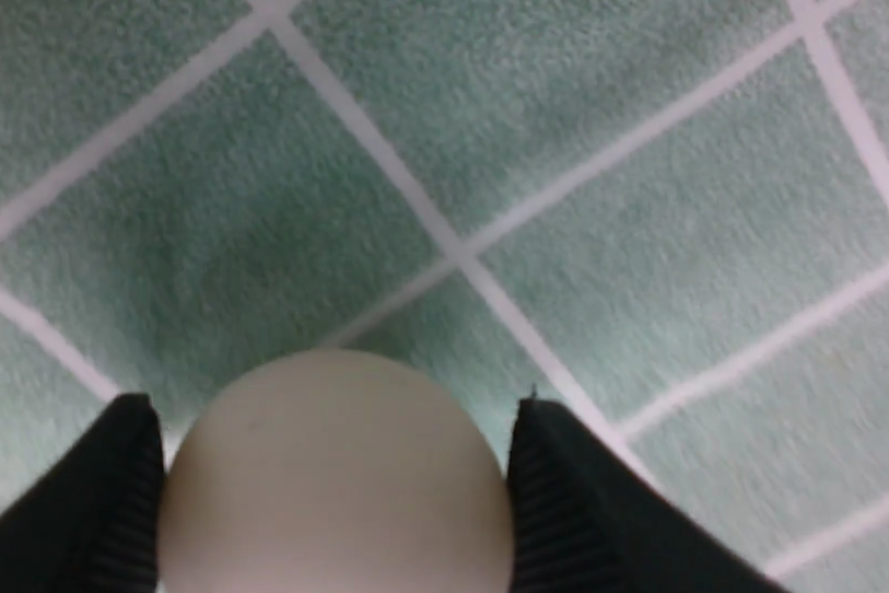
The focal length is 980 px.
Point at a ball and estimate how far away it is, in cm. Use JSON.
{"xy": [334, 487], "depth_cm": 9.7}
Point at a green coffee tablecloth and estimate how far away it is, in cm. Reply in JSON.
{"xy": [376, 39], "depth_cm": 11.0}
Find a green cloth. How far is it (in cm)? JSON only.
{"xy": [256, 257], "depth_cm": 11.9}
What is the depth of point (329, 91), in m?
0.11
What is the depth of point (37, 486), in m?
0.09
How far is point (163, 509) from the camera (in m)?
0.11
